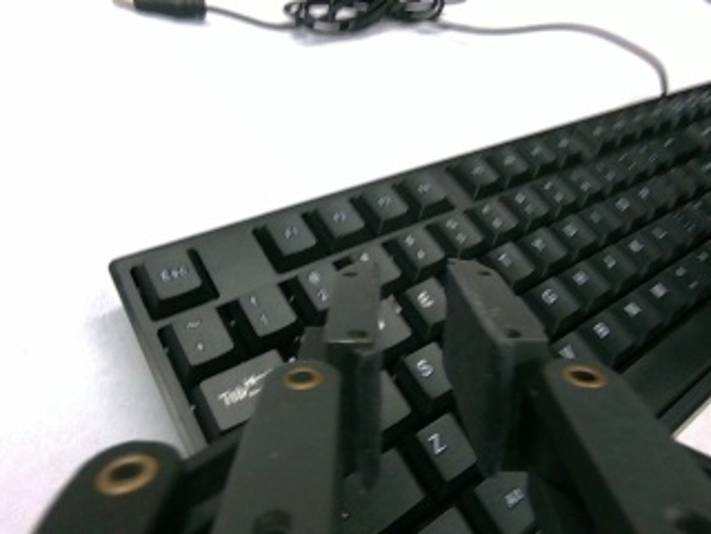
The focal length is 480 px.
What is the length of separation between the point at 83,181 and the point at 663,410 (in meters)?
0.214

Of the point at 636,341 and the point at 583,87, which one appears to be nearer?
the point at 636,341

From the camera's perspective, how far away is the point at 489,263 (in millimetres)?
175

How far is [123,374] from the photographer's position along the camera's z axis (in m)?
0.135

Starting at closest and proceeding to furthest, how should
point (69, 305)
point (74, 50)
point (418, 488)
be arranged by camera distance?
1. point (418, 488)
2. point (69, 305)
3. point (74, 50)

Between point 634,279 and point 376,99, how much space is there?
14.7cm

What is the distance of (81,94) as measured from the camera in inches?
7.89

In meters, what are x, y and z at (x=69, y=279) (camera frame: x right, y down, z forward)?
(-0.087, 0.004, 0.149)

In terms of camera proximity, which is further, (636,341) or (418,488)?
(636,341)

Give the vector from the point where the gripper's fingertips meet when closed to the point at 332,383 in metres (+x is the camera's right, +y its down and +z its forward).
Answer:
(-0.018, 0.010, -0.044)

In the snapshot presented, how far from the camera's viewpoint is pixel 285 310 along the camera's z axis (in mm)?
140

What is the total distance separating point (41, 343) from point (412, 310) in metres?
0.107

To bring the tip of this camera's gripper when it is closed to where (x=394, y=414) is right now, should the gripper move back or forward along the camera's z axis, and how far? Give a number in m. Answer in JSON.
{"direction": "forward", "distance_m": 0.020}

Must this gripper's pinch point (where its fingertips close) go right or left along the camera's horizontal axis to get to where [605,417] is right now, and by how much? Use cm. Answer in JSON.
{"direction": "right", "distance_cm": 1.7}

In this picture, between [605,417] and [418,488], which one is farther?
[418,488]

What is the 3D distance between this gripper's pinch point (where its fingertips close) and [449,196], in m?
0.090

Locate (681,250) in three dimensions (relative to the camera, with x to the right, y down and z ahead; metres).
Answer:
(0.142, -0.007, 0.204)

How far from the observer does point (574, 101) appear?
29.0 cm

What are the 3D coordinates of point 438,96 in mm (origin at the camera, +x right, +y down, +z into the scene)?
(45, -92, 258)

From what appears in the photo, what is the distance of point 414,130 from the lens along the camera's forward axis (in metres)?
0.234

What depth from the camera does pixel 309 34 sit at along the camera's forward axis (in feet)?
0.881

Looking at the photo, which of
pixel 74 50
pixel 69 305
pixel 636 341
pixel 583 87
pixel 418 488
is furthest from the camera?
pixel 583 87

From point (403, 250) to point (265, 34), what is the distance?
0.540 feet

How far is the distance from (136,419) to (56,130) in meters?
0.122

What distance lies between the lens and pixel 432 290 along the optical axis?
160 mm

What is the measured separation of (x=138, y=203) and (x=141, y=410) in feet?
0.249

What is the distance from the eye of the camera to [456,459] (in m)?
0.128
